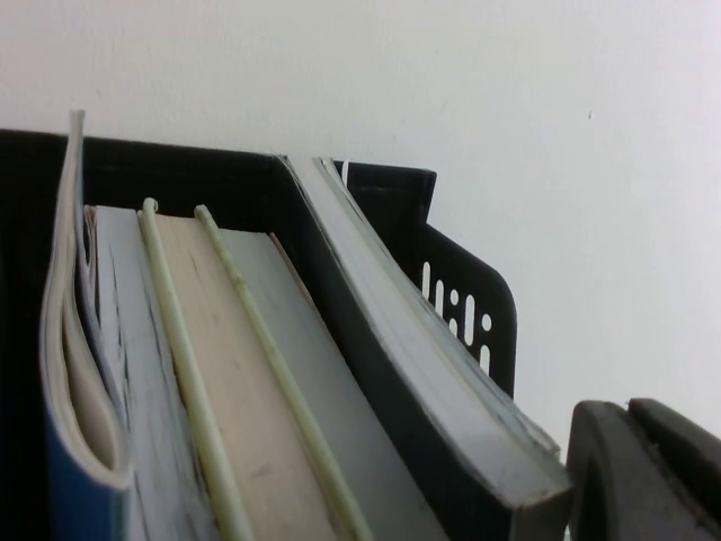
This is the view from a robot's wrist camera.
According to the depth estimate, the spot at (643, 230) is 17.1 inches from the camera.
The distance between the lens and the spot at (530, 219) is 15.6 inches.
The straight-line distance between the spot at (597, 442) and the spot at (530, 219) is 12.2 inches.
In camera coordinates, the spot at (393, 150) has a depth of 13.4 inches.
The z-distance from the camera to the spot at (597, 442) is 3.9 inches.
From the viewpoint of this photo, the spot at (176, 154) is 10.8 inches away.
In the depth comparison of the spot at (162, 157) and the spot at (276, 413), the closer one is the spot at (276, 413).
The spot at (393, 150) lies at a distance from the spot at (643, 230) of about 7.4 inches.
